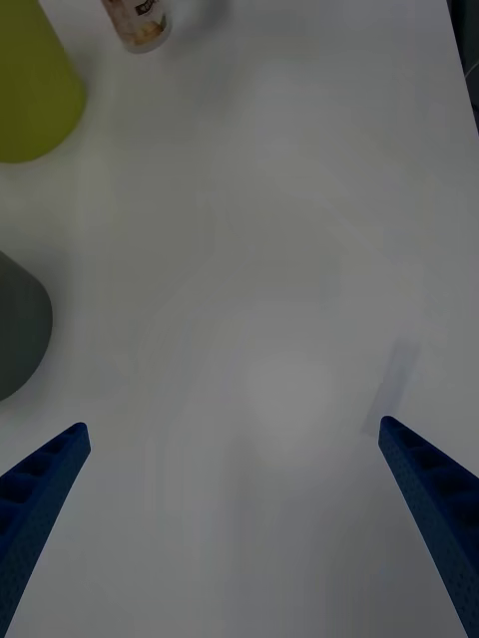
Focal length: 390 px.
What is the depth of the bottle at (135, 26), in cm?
49.1
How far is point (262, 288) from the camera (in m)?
0.383
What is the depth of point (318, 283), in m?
0.373
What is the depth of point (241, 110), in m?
0.457
